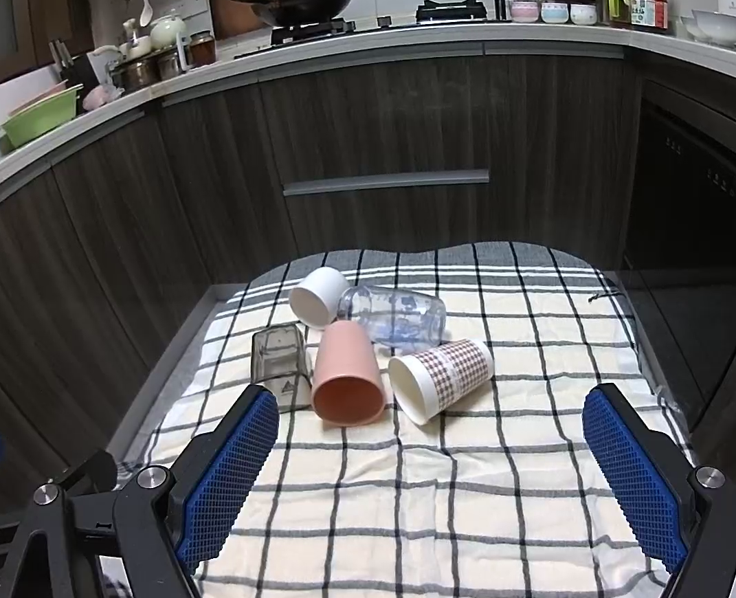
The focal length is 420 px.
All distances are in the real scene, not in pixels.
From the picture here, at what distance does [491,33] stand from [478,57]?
0.233ft

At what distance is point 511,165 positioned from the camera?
102.6 centimetres

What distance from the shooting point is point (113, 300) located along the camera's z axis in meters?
1.00

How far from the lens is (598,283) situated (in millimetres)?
537

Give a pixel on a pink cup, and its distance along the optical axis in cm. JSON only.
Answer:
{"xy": [346, 376], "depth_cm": 39.5}

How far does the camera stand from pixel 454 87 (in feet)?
3.05

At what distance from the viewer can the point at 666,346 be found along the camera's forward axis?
31.34 inches

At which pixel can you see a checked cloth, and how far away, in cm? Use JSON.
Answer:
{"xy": [425, 524], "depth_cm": 32.9}

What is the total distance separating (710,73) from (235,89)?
1124mm

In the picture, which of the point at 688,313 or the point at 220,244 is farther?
the point at 220,244

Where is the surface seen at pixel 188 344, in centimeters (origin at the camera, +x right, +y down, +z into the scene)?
(-61.8, 15.8, 135.8)

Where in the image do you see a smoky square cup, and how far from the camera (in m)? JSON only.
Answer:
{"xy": [280, 355], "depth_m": 0.538}

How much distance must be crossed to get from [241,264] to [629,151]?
1245mm

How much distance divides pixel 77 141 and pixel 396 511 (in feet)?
3.50

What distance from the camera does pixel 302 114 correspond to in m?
1.05

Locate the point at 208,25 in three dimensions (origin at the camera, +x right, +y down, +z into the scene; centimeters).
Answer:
(-70.7, -109.9, 139.5)

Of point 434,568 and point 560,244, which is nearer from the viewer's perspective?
point 434,568

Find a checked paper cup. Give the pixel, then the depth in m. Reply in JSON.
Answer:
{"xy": [442, 376], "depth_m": 0.394}

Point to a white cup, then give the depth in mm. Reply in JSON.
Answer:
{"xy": [318, 297], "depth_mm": 532}

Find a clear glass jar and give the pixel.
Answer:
[397,314]

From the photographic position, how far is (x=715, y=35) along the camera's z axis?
0.53 m

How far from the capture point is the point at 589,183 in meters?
1.00

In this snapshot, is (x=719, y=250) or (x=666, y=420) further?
(x=719, y=250)
